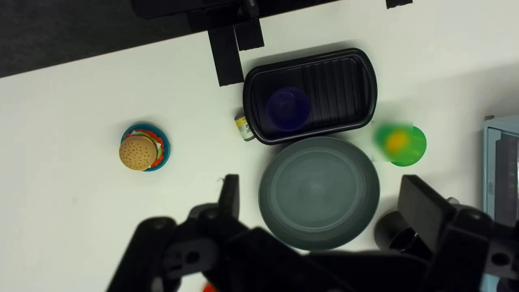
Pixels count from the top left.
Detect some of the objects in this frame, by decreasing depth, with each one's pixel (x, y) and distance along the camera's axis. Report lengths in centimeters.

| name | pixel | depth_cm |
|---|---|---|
| gray plate | [318, 193] | 64.5 |
| blue bowl | [166, 146] | 61.7 |
| black mug | [391, 232] | 60.7 |
| small yellow can | [246, 132] | 60.5 |
| light blue toaster oven | [500, 168] | 59.6 |
| black tray | [340, 86] | 58.9 |
| toy hamburger | [143, 147] | 56.1 |
| blue bowl | [288, 109] | 53.6 |

